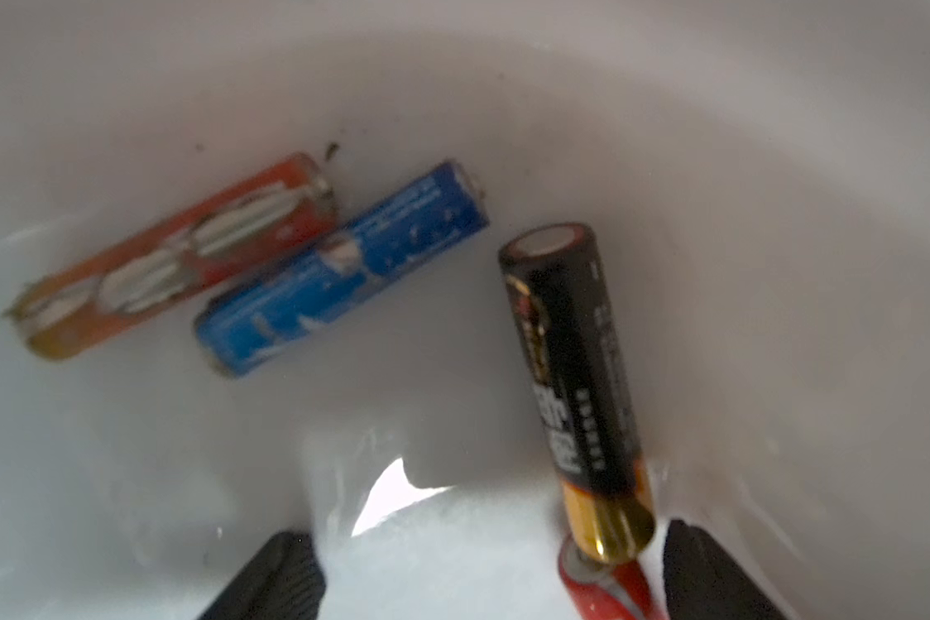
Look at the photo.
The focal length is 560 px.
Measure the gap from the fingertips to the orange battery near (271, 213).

6.5 cm

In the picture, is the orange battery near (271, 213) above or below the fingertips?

above

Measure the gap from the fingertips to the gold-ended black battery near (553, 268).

5.1 cm

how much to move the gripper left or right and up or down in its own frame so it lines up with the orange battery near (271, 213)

left: 3.0 cm / up: 5.7 cm

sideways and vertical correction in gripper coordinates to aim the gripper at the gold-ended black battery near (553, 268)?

right: 0.8 cm / up: 5.0 cm

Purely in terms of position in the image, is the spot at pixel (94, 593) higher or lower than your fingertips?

lower

